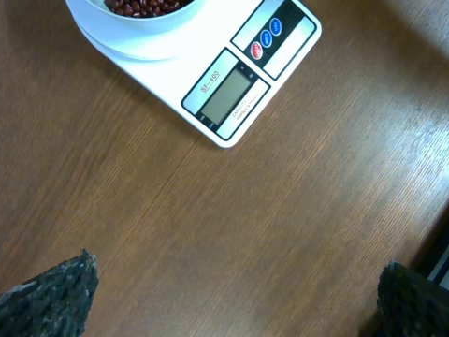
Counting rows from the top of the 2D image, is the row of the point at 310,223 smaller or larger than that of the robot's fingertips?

Smaller.

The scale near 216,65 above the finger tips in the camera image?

Yes.

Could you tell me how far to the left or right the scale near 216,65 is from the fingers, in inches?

Left: 0.9 inches.

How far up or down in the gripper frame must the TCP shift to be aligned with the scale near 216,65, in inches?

Up: 1.4 inches.

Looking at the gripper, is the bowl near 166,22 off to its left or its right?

Left.

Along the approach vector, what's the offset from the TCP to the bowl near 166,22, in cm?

18.4 centimetres.

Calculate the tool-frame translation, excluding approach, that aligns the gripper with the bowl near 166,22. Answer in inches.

Left: 2.3 inches, up: 2.8 inches.

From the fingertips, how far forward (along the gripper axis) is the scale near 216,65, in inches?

8.6 inches.

